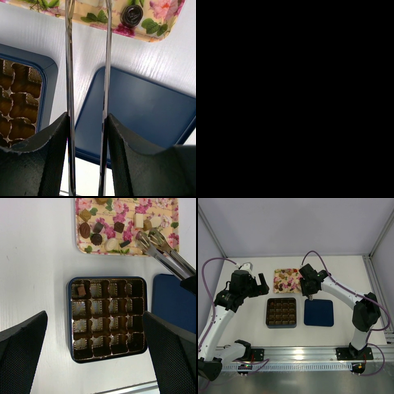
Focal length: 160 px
Compared with the jaws, the dark round bonbon at x=131, y=15 is off to the right.
The forward offset of the dark round bonbon at x=131, y=15 from the gripper's fingertips along the tool axis is 13 cm.
